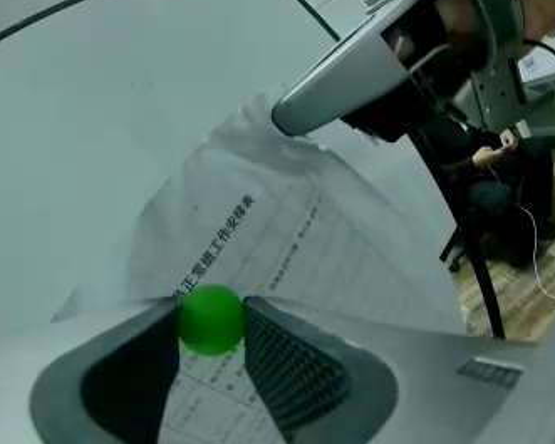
* **distance from point (19, 2) to the green magnet at (212, 322):** 2.97m
* **measured depth of the green magnet at (212, 322):** 0.11m
* **range to point (88, 99):** 0.28m
